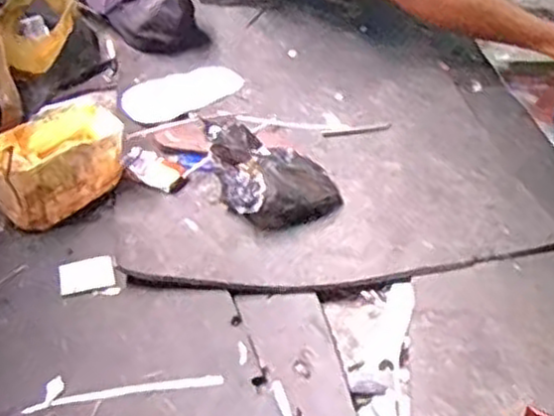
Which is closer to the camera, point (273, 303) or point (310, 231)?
point (273, 303)

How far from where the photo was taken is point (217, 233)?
105.2cm

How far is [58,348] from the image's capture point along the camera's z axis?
861 mm

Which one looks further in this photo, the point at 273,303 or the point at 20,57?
the point at 20,57

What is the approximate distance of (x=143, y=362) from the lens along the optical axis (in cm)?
86.5

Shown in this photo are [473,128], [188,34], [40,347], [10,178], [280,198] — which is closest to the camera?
[40,347]

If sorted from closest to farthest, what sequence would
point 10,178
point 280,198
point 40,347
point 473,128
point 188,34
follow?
point 40,347 < point 10,178 < point 280,198 < point 473,128 < point 188,34

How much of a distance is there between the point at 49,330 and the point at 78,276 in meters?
0.091

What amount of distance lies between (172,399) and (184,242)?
0.243 metres

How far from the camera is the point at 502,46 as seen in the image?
4.609 feet

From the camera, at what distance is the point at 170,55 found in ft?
4.592

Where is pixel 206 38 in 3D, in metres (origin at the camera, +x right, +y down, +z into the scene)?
(-0.140, -0.333, 1.425)

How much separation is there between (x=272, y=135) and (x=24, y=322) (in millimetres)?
511

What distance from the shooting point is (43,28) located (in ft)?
4.312

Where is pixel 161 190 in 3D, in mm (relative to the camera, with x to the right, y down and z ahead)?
(-177, -27, 1113)

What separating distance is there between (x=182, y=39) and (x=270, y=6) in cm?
21.9

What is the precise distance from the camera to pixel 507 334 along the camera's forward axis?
3.001 ft

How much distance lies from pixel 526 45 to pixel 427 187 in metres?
0.426

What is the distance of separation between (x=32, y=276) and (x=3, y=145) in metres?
0.193

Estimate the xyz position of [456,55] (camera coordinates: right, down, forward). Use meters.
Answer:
(0.333, -0.290, 1.432)

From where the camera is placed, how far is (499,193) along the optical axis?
111.4 centimetres

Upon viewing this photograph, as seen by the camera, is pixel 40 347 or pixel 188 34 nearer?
pixel 40 347

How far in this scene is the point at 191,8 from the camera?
1.390 metres
